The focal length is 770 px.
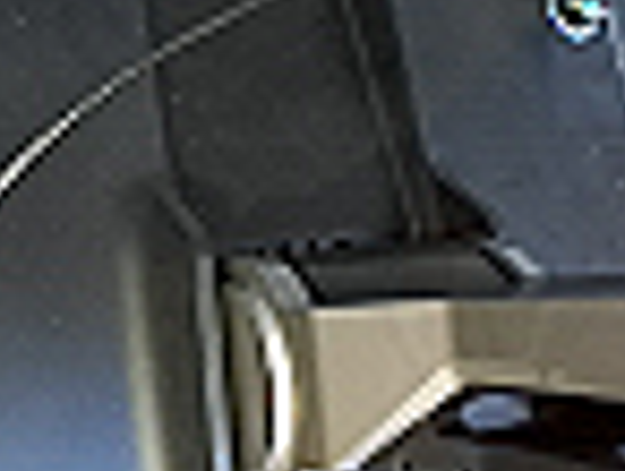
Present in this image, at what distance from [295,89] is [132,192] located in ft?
0.549

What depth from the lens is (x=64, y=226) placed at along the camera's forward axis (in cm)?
40.7

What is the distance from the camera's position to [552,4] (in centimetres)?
64.0

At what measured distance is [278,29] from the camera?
559 millimetres

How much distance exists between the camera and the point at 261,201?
50.1 cm

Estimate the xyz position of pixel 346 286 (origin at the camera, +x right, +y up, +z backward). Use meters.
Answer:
(0.016, -0.026, -0.388)

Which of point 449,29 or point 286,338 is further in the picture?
point 449,29

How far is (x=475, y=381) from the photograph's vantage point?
29.0cm

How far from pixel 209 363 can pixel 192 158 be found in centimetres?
15.2

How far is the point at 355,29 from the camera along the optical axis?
58.9 cm

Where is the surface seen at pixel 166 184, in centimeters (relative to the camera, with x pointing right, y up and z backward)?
(-8.5, 3.0, -44.1)

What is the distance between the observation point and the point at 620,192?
0.640 m

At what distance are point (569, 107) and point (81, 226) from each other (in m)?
0.408

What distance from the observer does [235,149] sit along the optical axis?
1.658 ft

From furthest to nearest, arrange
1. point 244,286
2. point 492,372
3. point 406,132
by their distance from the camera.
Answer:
1. point 406,132
2. point 244,286
3. point 492,372

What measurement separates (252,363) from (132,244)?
102 millimetres

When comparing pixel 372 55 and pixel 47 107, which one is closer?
pixel 47 107

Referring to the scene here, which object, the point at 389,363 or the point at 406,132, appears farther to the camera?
the point at 406,132

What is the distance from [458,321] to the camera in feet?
0.956

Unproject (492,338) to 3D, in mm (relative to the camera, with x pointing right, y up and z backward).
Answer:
(62, -36, -280)

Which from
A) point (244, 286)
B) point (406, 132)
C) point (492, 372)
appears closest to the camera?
point (492, 372)

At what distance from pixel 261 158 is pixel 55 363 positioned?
198 millimetres
